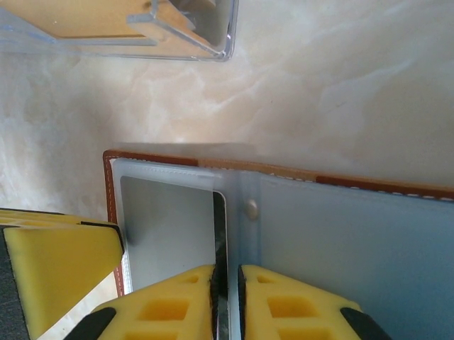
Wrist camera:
Compute the up-down displacement of the leather case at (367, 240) from the gripper's pointing axis in the gripper frame. Reply in plain English.
In the end effector frame, the vertical misalignment between the approach axis and the leather case is 2.5 cm up.
Would you say the leather case is left or right of the gripper? Reply in plain English.
To bring the tool in line with the leather case, nudge it right.
